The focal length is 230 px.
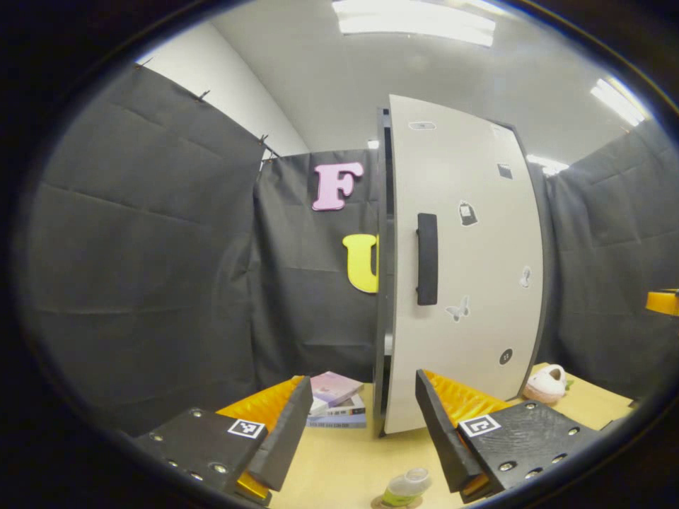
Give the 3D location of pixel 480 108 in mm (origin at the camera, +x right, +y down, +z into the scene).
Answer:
(1548, -1909, 1652)

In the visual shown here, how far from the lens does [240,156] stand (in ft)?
3.686

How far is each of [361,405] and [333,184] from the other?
1.217m

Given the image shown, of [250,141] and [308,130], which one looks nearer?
[250,141]

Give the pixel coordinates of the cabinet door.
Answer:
[464,262]

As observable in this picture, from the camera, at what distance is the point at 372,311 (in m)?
1.003

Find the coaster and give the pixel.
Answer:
(378, 502)

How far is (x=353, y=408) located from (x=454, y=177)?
723mm

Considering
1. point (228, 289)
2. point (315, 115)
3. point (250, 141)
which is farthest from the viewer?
point (315, 115)

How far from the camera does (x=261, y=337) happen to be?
1.049m

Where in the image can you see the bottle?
(404, 486)

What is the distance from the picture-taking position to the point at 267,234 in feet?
3.901

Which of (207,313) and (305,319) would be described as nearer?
(207,313)

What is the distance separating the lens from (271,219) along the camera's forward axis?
121.8cm

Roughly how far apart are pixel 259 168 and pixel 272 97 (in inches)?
64.74

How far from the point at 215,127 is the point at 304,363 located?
146.3cm

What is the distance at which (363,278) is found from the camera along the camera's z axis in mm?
1063

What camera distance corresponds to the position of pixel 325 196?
124.3 cm

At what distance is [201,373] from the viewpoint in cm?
70.1

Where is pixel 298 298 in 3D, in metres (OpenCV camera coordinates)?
(-0.201, 0.244, 1.072)
